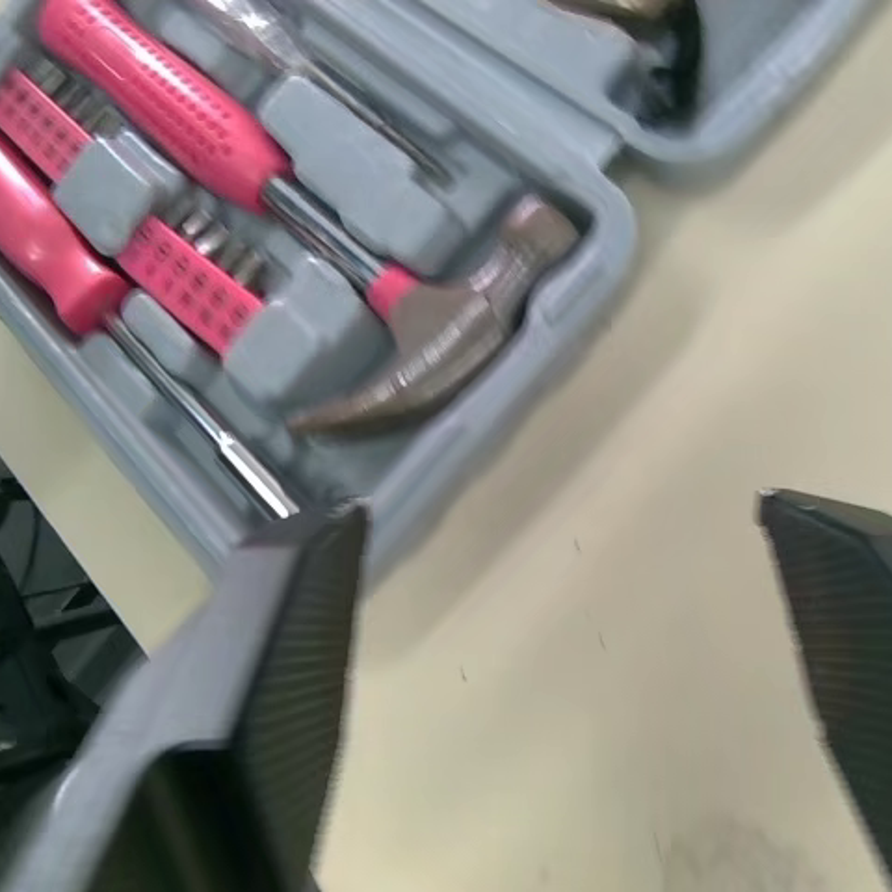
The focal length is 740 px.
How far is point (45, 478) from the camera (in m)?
0.207
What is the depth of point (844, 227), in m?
0.155
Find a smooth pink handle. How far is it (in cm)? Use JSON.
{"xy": [188, 116], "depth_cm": 18.9}
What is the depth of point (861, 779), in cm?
7.9
